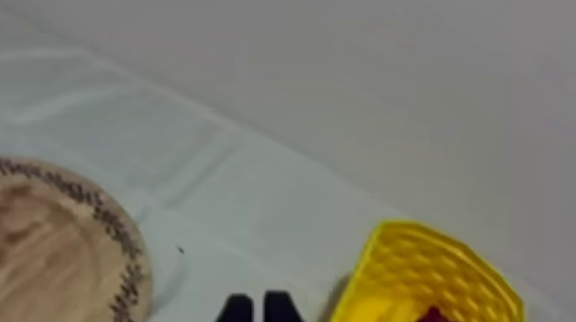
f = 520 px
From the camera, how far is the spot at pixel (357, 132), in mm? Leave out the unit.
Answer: 662
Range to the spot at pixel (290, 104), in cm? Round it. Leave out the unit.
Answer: 68
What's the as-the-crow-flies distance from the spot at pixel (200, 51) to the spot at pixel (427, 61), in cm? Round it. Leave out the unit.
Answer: 30
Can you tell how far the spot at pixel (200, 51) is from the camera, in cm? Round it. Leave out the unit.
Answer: 69
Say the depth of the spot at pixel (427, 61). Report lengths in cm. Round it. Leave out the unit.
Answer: 59
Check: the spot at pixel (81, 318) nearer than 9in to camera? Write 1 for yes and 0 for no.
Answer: 0
